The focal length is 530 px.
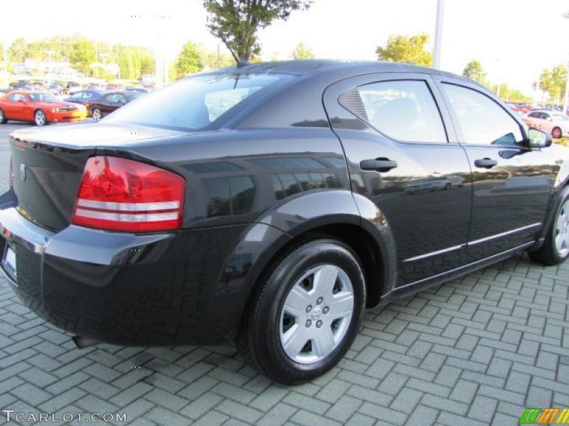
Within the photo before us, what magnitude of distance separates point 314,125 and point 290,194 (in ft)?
1.56

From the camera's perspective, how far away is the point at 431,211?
3.24 m

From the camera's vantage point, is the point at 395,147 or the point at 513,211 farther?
the point at 513,211

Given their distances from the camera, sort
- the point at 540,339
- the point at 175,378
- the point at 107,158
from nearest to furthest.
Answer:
the point at 107,158 → the point at 175,378 → the point at 540,339

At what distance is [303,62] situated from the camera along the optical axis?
10.6ft

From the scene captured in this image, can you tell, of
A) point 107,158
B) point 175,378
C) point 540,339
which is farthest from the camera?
point 540,339

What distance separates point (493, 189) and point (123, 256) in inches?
104

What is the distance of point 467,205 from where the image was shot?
11.4 ft

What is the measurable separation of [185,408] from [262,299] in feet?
2.16

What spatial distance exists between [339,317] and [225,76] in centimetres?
165

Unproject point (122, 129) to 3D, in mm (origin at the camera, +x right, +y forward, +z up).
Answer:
(-850, 2782, 441)

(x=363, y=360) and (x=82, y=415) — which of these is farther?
(x=363, y=360)

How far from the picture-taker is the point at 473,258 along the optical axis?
373 cm

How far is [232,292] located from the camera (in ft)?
7.83

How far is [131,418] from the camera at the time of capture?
2.46 metres

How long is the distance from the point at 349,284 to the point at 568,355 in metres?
1.44

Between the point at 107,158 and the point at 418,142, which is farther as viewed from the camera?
the point at 418,142

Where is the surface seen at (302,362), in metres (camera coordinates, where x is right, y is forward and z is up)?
(0.09, 2.73, -0.77)

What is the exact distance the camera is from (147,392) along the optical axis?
8.79ft

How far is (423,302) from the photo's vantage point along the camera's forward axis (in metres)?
3.93

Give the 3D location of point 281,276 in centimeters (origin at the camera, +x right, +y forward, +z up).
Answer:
(-1, 251, -30)

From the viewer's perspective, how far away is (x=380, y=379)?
2.84 meters

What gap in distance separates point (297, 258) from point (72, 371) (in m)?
1.39
